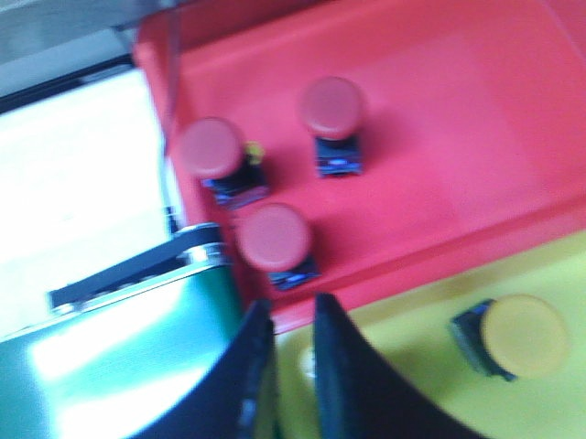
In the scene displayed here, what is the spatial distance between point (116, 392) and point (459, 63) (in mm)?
318

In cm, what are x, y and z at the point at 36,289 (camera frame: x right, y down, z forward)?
(-18.3, 5.8, 32.8)

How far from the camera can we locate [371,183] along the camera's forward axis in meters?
0.324

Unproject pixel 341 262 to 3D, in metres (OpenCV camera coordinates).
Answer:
(0.035, 0.037, 0.309)

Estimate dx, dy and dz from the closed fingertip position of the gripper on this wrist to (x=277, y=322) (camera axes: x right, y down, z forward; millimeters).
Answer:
(-10, 36, 155)

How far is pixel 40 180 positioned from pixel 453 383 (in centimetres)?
33.0

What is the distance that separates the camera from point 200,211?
0.979 feet

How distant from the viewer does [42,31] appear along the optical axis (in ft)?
0.982

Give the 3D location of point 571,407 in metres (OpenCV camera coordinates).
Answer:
(0.168, 0.119, 0.271)

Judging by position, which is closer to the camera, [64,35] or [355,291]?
[355,291]

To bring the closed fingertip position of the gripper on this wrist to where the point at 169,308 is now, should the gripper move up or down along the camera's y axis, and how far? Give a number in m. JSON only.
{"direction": "down", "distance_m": 0.021}

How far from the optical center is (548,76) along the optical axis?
0.333 m

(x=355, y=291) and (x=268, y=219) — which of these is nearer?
(x=268, y=219)

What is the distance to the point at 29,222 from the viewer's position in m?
0.343

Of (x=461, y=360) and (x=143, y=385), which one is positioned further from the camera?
(x=461, y=360)

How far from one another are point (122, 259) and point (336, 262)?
0.508 ft

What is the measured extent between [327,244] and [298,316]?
6.2 cm

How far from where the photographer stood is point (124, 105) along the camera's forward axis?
0.365 meters

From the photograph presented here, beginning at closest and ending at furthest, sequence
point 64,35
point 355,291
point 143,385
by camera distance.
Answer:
point 143,385 < point 355,291 < point 64,35

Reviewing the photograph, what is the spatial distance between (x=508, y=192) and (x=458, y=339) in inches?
4.22

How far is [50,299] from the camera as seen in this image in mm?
278

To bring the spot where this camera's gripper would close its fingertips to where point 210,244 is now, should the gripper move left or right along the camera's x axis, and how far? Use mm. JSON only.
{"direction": "left", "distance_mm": 48}

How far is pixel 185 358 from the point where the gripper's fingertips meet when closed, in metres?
0.138

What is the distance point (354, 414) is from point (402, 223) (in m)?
0.257

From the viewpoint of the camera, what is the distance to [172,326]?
0.239 metres

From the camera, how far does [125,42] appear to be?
1.173 ft

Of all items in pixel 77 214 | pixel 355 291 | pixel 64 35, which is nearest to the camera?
pixel 355 291
